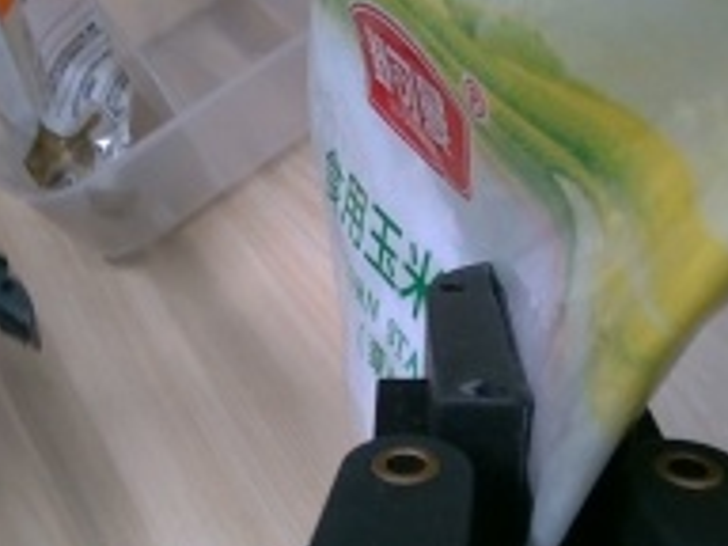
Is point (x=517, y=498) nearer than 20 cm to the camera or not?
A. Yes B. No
A. Yes
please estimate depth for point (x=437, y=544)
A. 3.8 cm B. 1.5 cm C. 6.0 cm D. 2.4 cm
C. 6.0 cm
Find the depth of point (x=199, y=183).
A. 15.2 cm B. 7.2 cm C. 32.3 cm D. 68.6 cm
C. 32.3 cm
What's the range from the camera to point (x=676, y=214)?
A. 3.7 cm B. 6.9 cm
B. 6.9 cm
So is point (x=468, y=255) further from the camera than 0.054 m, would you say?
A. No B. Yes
B. Yes
